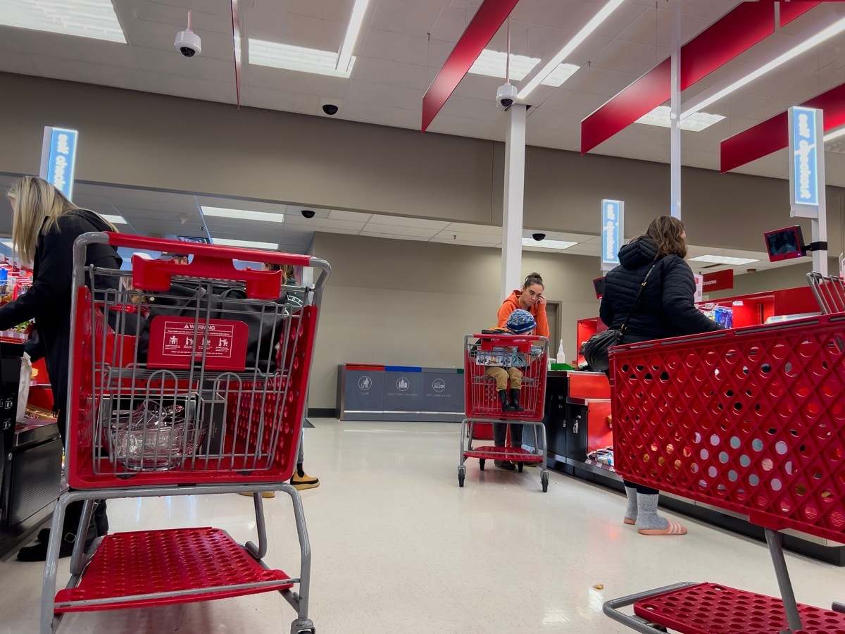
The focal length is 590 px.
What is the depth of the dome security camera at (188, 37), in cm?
478.1
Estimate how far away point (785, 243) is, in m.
4.836
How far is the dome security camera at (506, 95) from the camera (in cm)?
529.3
